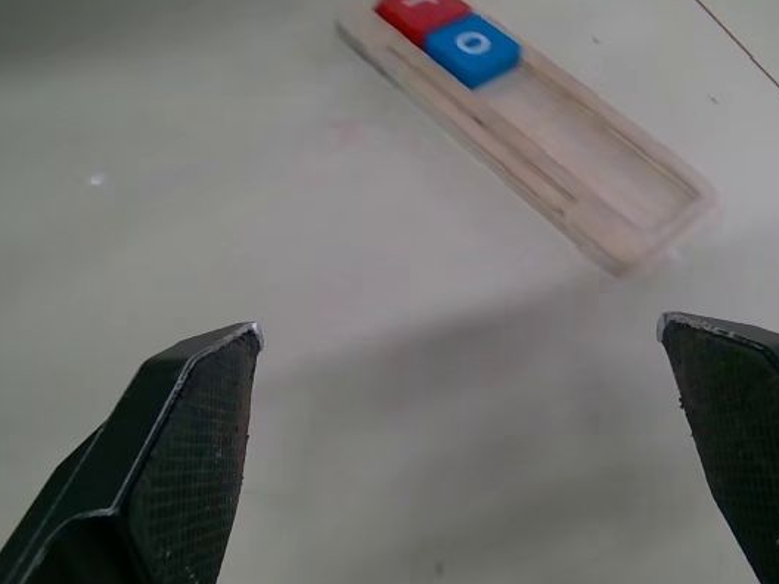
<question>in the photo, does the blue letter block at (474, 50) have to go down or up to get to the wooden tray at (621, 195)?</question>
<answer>down</answer>
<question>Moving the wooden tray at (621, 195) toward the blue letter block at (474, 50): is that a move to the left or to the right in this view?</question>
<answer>left</answer>
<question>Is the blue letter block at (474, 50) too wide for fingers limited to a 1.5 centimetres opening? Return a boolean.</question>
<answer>True</answer>
